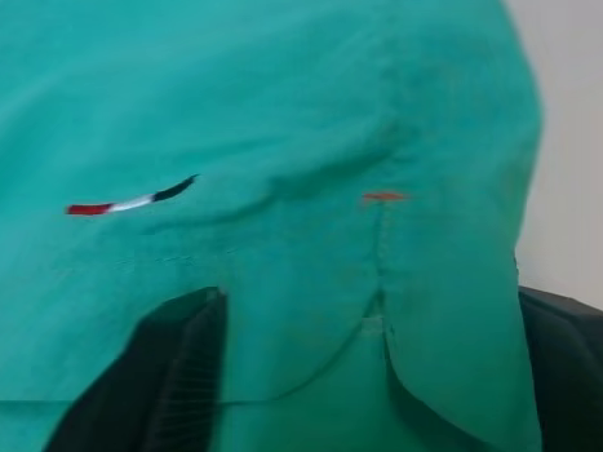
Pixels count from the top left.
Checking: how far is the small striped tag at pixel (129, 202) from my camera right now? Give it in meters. 0.125 m.
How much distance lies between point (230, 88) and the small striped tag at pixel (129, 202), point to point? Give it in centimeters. 3.7 cm.
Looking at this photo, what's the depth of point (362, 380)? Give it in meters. 0.089 m.
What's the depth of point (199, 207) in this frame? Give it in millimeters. 112 mm.
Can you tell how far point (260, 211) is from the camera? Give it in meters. 0.110 m.
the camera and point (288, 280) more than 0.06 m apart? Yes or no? Yes.
